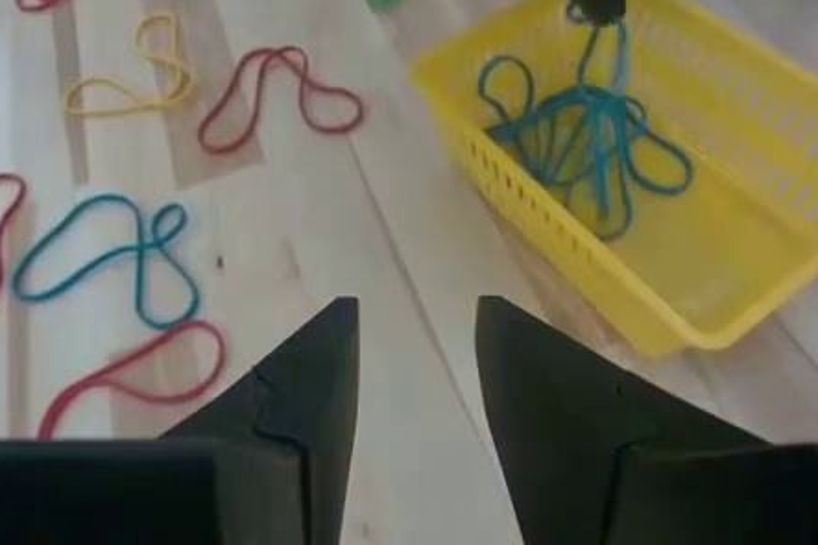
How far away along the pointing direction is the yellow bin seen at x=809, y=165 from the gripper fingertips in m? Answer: 0.125 m.
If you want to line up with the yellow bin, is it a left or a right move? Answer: Right.
